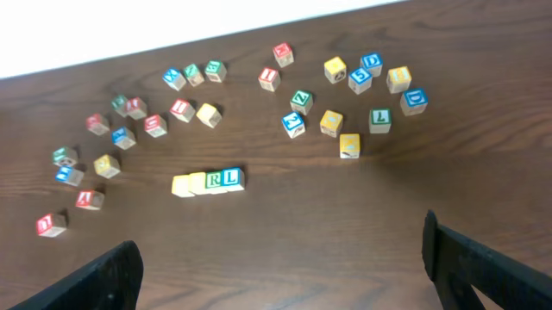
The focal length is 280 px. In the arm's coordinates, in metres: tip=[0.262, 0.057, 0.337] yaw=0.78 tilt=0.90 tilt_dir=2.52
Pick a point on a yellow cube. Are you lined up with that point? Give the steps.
Yellow cube: at (349, 140)
Going straight down, the gripper lands at: (322, 281)
Error right in the picture ≈ 0.058 m
Error up in the picture ≈ 0.203 m
Picture right, in the arm's axes = (cos(yaw), sin(yaw)) = (cos(0.78), sin(0.78)) = (0.711, 0.703)
Picture up, in the arm's axes = (-sin(yaw), cos(yaw)) = (-0.703, 0.711)
Move = error right × picture right + error up × picture up = 0.058 × (0.711, 0.703) + 0.203 × (-0.703, 0.711) = (-0.101, 0.185) m
New position = tip + move = (0.262, 0.057) + (-0.101, 0.185) = (0.161, 0.242) m
Distance to move = √((-0.101)² + 0.185²) = 0.211 m
Lined up (within 0.02 m)? 0.211 ≥ 0.02, so no
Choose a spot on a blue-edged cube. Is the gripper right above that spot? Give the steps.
Blue-edged cube: at (291, 120)
Going straight down, the gripper lands at: (322, 281)
Error right in the picture ≈ -0.033 m
Error up in the picture ≈ 0.249 m
Picture right, in the arm's axes = (cos(yaw), sin(yaw)) = (cos(0.78), sin(0.78)) = (0.711, 0.703)
Picture up, in the arm's axes = (-sin(yaw), cos(yaw)) = (-0.703, 0.711)
Move = error right × picture right + error up × picture up = -0.033 × (0.711, 0.703) + 0.249 × (-0.703, 0.711) = (-0.199, 0.154) m
New position = tip + move = (0.262, 0.057) + (-0.199, 0.154) = (0.063, 0.211) m
Distance to move = √((-0.199)² + 0.154²) = 0.252 m
Lined up (within 0.02 m)? 0.252 ≥ 0.02, so no
